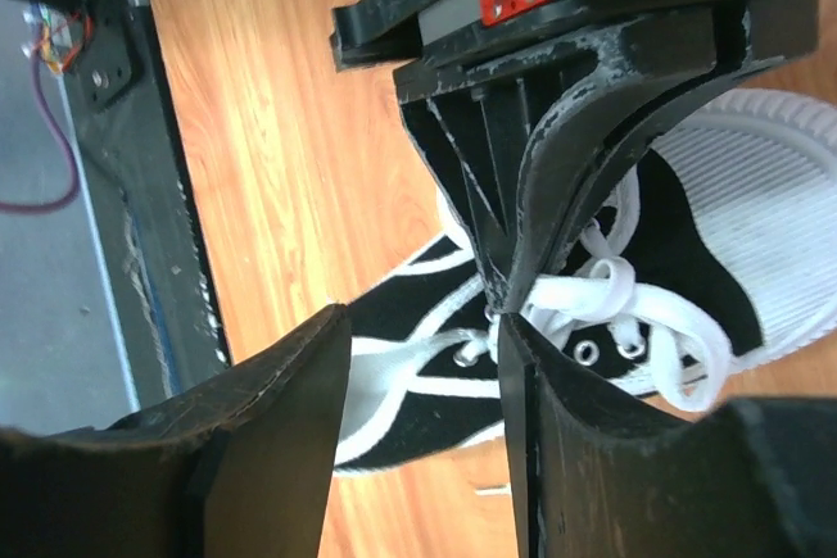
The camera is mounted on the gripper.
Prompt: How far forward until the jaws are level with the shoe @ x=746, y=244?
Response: 0.8 inches

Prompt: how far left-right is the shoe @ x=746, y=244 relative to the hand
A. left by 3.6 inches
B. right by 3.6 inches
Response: B.

